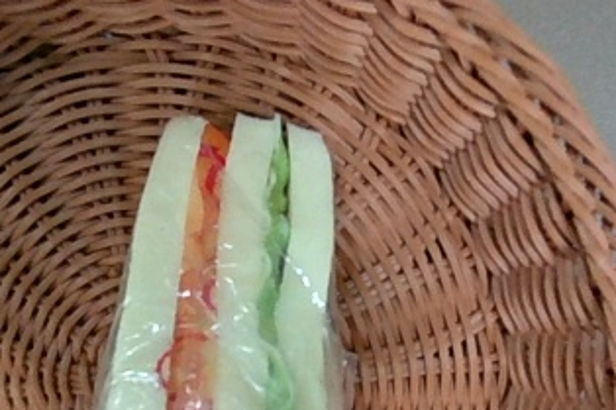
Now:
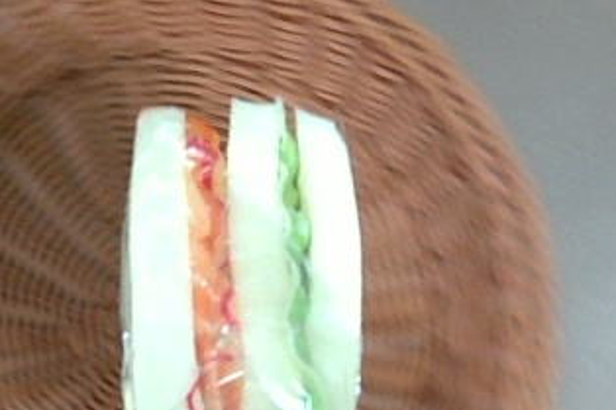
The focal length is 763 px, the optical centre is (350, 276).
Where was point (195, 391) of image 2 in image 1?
moved
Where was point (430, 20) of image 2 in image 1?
[527, 18]
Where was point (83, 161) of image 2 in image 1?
[57, 167]
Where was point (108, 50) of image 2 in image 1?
[97, 23]
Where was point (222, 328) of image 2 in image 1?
moved
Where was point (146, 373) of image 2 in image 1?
moved
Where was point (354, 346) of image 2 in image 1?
moved
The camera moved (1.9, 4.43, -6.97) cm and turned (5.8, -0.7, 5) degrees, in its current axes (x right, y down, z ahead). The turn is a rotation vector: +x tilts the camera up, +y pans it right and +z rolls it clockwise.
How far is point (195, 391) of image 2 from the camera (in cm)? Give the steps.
Same point in image 1: it moved, so can't triangulate
Estimated depth ≈ 12.7 cm
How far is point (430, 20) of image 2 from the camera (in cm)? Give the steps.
Same point in image 1: (527, 18)
Lens distortion: small
Without the rotation = (527, 18) rotated by (-5.8, 0.7, -5) degrees = (512, 87)
Parallax in x = 512 - 430 = 82 px
Pixels from centre = 512 - 350 = 162 px
Depth = (focal length × move right - pixels from centre × move ahead) / parallax = (763 × 1.9 - 162 × (-6.97)) / 82 = (1449.7 - (-1129.14)) / 82 = 2578.84 / 82 = 31.4 cm
